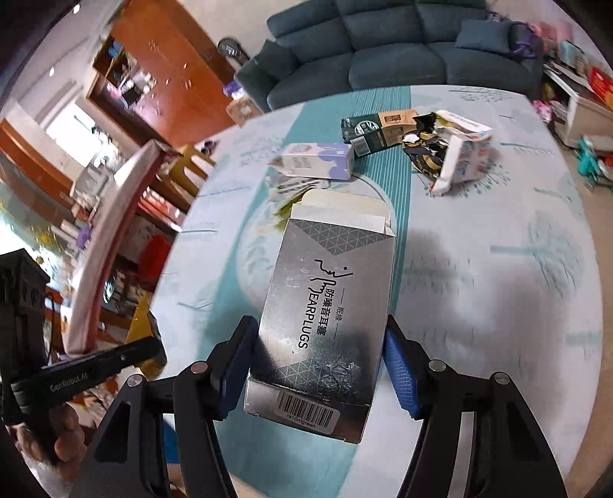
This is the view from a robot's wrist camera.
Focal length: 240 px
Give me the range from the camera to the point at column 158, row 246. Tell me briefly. Maybe 1.224 metres.
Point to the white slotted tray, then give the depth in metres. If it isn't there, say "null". null
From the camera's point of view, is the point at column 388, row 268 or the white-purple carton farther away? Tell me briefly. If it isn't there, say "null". the white-purple carton
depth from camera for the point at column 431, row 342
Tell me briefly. 0.157 metres or so.
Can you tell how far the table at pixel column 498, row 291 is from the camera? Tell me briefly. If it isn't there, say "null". Roughly 0.148 metres from the viewpoint.
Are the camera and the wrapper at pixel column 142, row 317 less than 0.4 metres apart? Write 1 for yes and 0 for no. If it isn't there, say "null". 1
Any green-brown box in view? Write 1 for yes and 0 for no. 1
